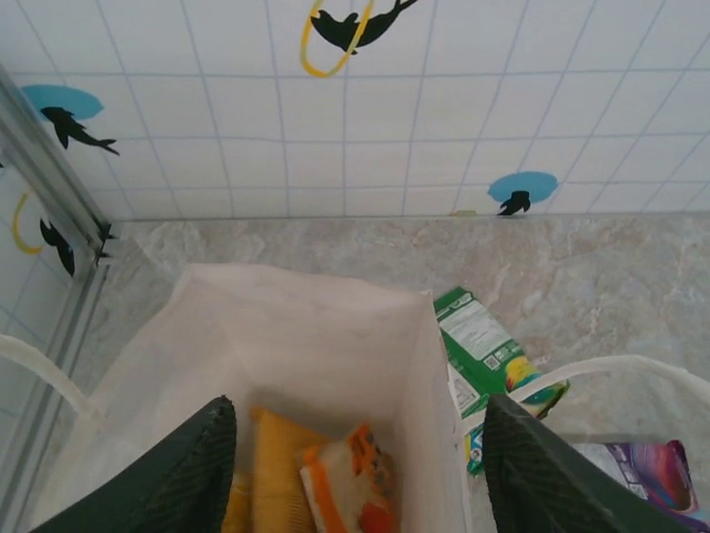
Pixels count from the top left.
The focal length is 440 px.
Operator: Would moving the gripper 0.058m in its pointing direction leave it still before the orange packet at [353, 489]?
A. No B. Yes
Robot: B
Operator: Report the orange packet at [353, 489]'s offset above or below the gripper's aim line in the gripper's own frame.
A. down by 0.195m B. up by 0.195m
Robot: A
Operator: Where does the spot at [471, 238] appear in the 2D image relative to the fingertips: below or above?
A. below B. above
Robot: B
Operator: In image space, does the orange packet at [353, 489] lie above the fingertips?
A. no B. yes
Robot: A
